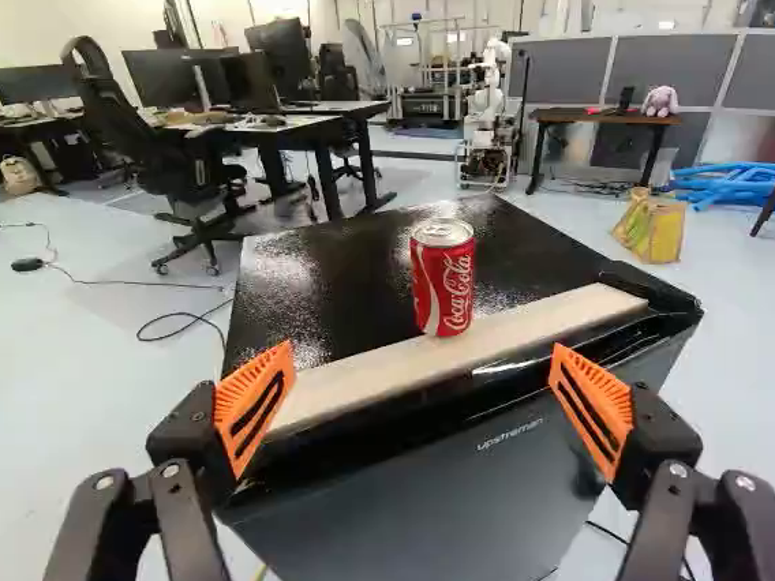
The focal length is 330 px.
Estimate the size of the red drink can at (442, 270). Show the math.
True span ≈ 11.0 cm
Endpoints: (442, 218), (442, 336)
Span in the image = 336 − 218 = 118 px
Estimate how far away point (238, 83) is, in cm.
206.7
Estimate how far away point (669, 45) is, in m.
2.54
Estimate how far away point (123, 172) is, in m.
4.22
